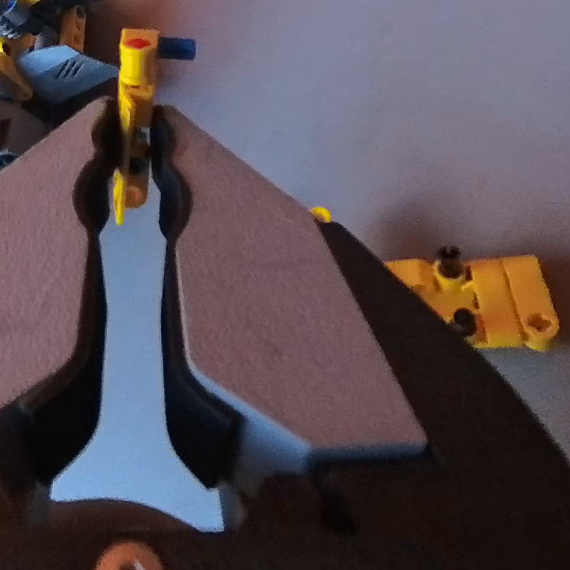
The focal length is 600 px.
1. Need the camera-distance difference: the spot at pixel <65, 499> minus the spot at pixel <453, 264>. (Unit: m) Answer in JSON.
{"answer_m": 0.038}
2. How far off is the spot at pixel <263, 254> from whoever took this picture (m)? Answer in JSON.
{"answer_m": 0.092}
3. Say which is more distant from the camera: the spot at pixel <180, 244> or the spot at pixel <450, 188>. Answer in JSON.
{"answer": "spot at pixel <450, 188>"}
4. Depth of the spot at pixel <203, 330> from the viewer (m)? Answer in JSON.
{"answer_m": 0.079}
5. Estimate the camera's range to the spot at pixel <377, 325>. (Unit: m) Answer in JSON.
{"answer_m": 0.086}
